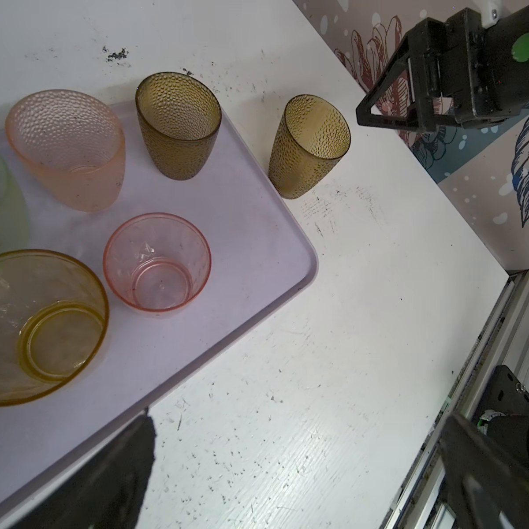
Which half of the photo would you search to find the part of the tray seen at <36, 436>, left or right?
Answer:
left
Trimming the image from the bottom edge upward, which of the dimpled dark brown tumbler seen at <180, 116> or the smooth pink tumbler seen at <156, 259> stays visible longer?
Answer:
the dimpled dark brown tumbler
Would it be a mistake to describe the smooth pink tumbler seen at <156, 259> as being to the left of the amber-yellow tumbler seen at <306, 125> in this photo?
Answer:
no
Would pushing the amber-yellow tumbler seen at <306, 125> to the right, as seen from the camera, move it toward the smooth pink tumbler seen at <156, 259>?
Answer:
no
